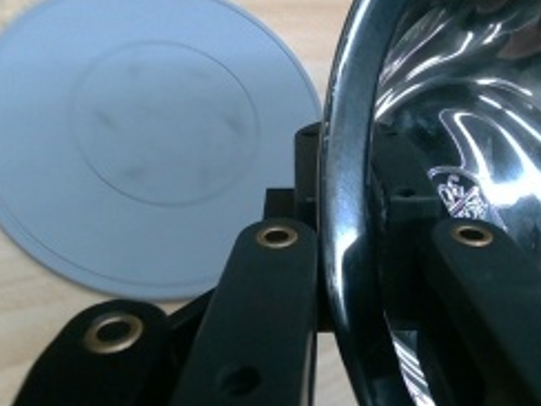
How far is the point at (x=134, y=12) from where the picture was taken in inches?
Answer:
About 9.3 inches
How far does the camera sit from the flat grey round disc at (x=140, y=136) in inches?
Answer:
About 8.7 inches
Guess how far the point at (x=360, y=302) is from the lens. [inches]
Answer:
About 3.1 inches
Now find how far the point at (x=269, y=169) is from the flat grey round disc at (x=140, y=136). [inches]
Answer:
About 2.4 inches
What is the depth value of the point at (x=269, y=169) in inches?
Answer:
About 9.2 inches
